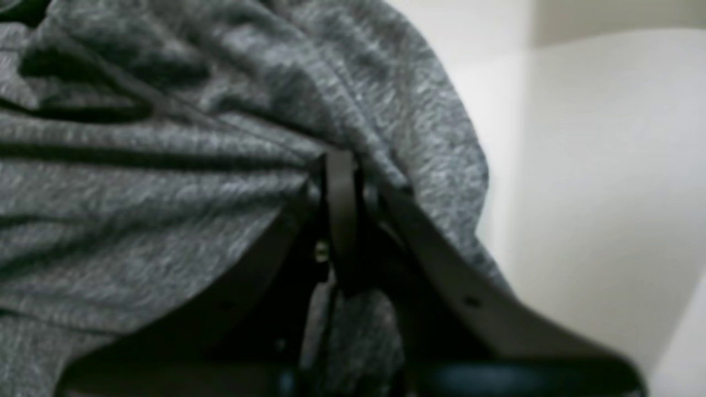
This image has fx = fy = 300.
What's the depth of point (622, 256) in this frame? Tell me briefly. The range from the camera to point (622, 256) is 11.7 centimetres.
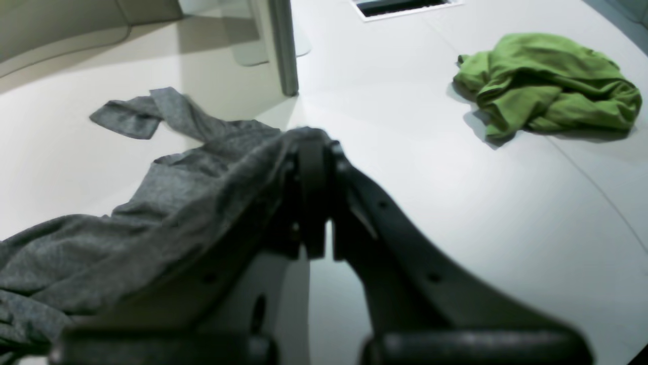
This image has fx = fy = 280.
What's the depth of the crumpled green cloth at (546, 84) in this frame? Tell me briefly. The range from the camera to the crumpled green cloth at (546, 84) is 38.3 centimetres.
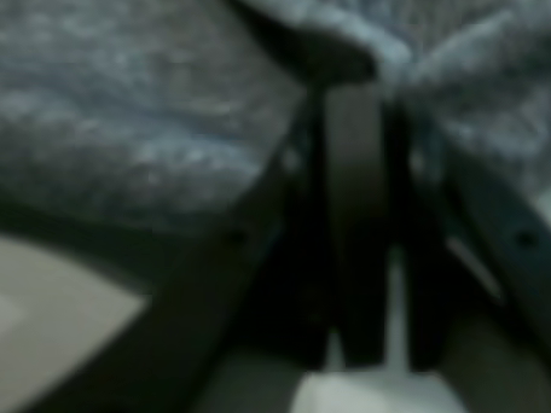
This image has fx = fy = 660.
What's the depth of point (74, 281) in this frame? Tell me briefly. The range from the camera to point (74, 281) is 17.0 centimetres.
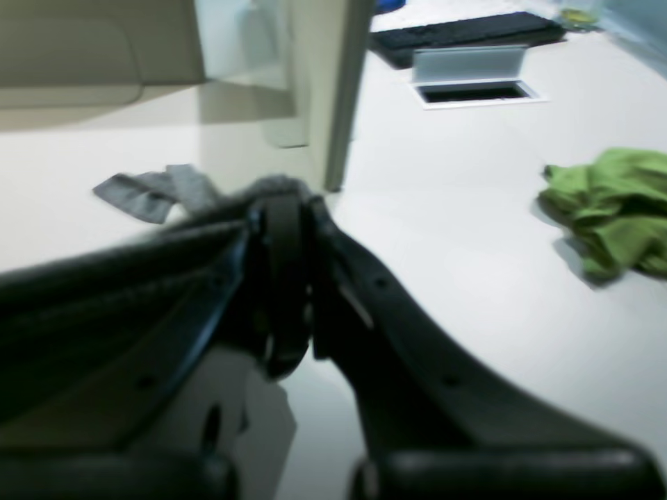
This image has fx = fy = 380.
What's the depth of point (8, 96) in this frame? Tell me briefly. The range from the camera to point (8, 96) is 55.0 centimetres.
